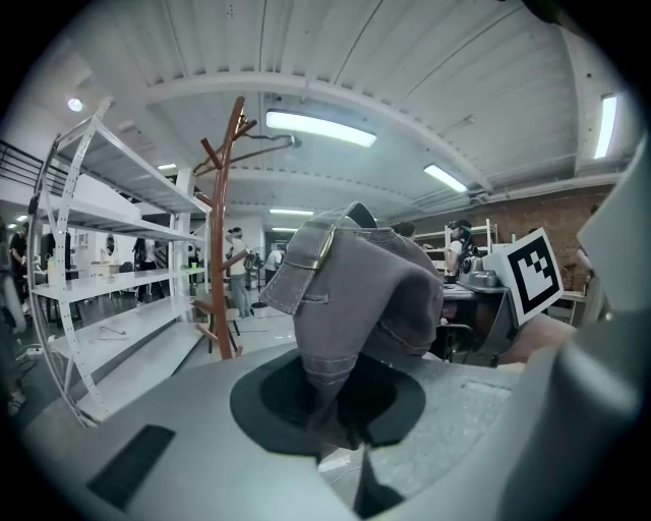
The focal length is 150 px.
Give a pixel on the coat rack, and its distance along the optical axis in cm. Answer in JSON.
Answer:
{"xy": [220, 220], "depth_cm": 35.5}

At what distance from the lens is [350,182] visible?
3293 mm

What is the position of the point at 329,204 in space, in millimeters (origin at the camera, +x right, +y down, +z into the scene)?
(113, -1739, 4504)

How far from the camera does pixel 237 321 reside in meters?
2.484

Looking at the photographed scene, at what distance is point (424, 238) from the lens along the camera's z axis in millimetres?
4125

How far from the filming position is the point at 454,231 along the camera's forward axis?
1.636 metres

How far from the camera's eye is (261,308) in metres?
3.265

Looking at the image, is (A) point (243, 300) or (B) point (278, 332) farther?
(A) point (243, 300)

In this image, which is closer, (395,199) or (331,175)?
(331,175)

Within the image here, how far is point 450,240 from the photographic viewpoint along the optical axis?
3084mm

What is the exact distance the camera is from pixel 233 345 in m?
1.553

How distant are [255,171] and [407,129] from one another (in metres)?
2.710

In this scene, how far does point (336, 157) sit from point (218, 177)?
262.1 centimetres

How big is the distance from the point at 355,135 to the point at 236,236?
94.37 inches

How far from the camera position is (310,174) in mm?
2990

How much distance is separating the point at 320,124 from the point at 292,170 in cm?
171.4

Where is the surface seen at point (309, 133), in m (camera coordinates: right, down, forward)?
(-0.222, -1.814, 1.814)

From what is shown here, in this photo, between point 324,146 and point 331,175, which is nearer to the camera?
point 324,146
